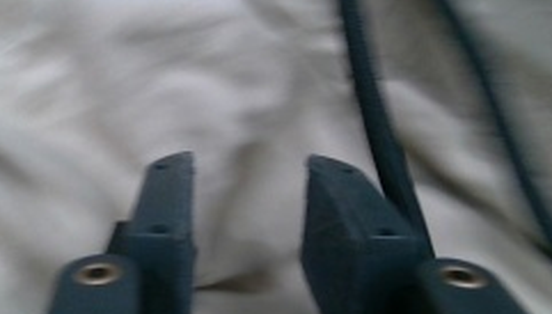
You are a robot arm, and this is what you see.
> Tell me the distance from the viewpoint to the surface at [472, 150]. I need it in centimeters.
It's roughly 16.3 cm from the lens.
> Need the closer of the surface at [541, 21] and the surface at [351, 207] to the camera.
The closer one is the surface at [351, 207].
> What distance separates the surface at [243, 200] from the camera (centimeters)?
13.6 cm.
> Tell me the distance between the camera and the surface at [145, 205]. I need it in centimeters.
The surface at [145, 205] sits about 8.1 cm away.
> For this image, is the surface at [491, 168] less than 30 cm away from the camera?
Yes.
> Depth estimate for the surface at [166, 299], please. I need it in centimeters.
Estimated at 7.3 cm.
